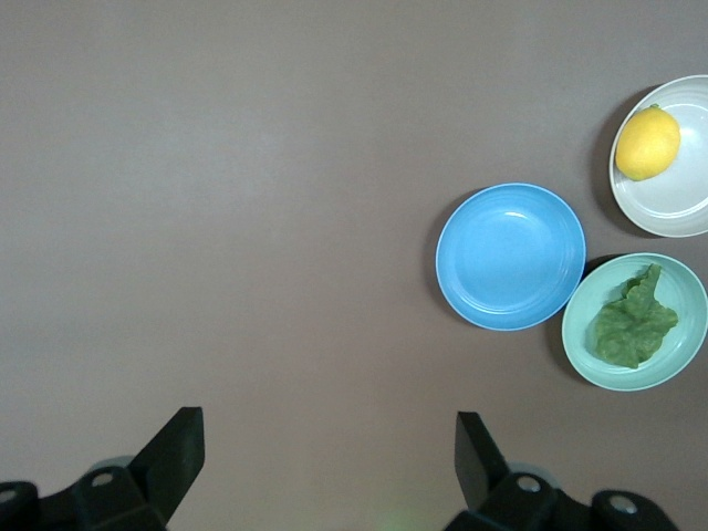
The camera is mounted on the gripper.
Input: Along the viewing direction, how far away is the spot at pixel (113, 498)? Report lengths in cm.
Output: around 9.6 centimetres
